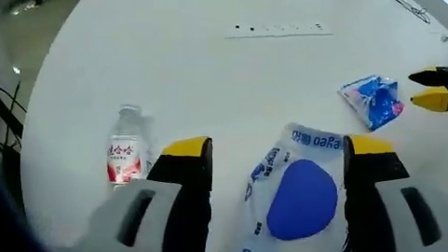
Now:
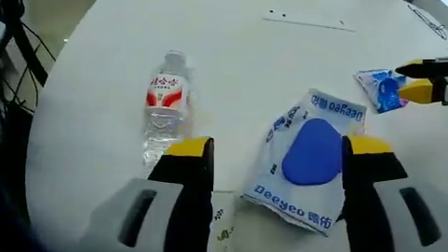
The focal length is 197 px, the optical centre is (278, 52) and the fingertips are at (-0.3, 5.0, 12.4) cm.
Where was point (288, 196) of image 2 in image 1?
out of view
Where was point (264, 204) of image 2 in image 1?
out of view
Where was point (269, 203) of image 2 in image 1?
out of view
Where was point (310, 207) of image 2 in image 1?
out of view
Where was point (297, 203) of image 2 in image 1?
out of view
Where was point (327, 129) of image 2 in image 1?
[314, 169]
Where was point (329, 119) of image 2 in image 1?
[315, 159]
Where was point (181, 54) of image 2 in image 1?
[136, 108]
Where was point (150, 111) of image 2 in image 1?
[112, 184]
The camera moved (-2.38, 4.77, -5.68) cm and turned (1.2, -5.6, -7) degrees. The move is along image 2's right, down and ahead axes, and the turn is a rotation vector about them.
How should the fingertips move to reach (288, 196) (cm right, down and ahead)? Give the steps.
Same point in image 1: out of view, so can't triangulate
Depth by eye ≈ 16.8 cm
Right of the camera ≈ 1.1 cm
Down from the camera ≈ 15.3 cm
Offset = (right, down, depth) − fingertips = (1.1, 15.3, 16.8) − (-0.3, 5.0, 12.4) = (1.4, 10.3, 4.4) cm
Is that point where the fingertips would close? no
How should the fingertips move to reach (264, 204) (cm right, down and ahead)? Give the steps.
Same point in image 1: out of view, so can't triangulate
Depth by eye ≈ 14.2 cm
Right of the camera ≈ -1.3 cm
Down from the camera ≈ 14.1 cm
Offset = (right, down, depth) − fingertips = (-1.3, 14.1, 14.2) − (-0.3, 5.0, 12.4) = (-1.0, 9.1, 1.8) cm
Is that point where the fingertips would close? no
